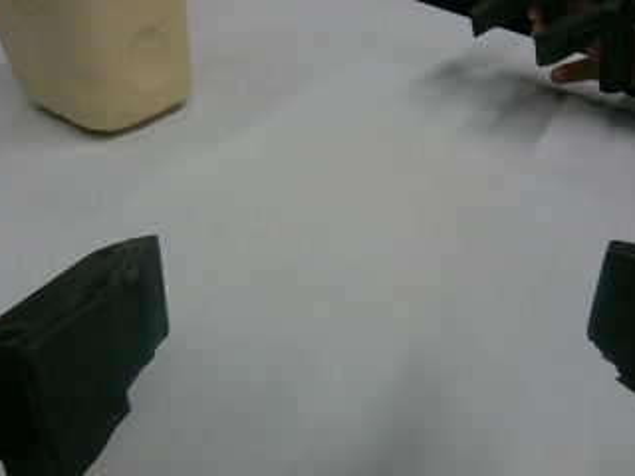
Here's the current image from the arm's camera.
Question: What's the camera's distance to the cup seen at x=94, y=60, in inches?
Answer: 8.9 inches

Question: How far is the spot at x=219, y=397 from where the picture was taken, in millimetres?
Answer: 158 millimetres

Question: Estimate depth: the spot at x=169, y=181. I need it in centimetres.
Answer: 24.0 centimetres

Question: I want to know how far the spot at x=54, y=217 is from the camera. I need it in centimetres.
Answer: 21.2 centimetres

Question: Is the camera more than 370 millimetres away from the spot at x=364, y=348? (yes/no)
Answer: no

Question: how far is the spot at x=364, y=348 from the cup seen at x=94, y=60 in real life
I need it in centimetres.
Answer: 19.8 centimetres

